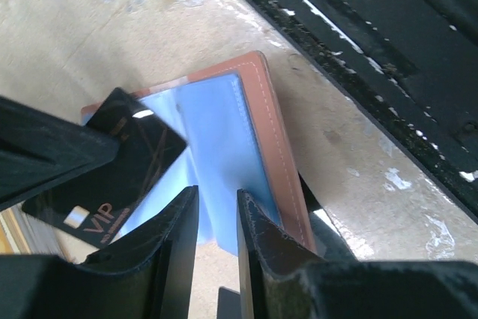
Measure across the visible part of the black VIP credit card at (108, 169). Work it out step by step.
True size ≈ 8.5 cm
Endpoints: (61, 230), (153, 113)
Apparent size = √((153 - 61)² + (230 - 113)²) = 149 px
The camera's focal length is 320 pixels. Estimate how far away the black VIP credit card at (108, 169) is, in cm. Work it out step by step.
Depth = focal length × true size / apparent size = 320 × 8.5 / 149 = 18.3 cm
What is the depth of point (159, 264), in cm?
7.2
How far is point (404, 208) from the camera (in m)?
0.16
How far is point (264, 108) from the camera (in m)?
0.13
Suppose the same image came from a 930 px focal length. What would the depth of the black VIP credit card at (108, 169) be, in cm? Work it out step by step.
Depth = focal length × true size / apparent size = 930 × 8.5 / 149 = 53.1 cm
